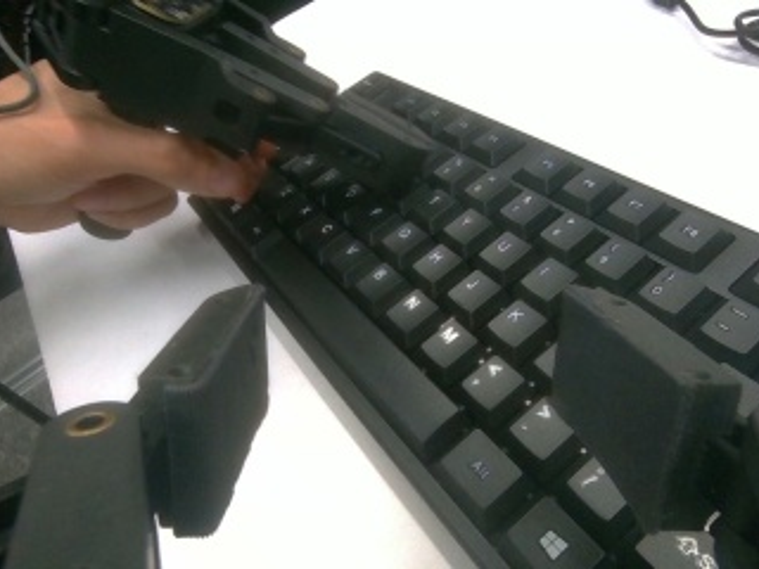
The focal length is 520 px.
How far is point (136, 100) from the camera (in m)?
0.17
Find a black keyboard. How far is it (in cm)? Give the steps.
Pixel: (416, 278)
Opposite edges: (378, 437), (676, 199)
Span in the image = sqrt((676 - 378)^2 + (437 - 199)^2) = 381 px
Physical span: about 12.5 cm
Distance from the camera = focal length * physical span / span in the image = 520 * 12.5 / 381 = 17.1 cm
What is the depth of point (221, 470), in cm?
7.1
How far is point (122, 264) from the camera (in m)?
0.27
